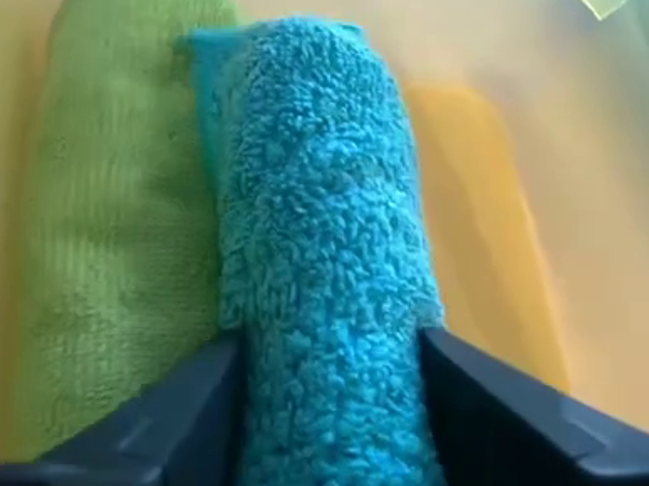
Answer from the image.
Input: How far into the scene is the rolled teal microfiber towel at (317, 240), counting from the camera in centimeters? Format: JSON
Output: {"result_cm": 9.7}
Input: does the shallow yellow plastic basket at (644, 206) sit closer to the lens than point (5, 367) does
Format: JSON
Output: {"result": false}
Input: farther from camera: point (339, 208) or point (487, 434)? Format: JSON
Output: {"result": "point (339, 208)"}
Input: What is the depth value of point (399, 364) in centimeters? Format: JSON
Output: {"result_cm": 8.9}
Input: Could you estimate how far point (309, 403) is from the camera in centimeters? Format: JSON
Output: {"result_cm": 8.4}
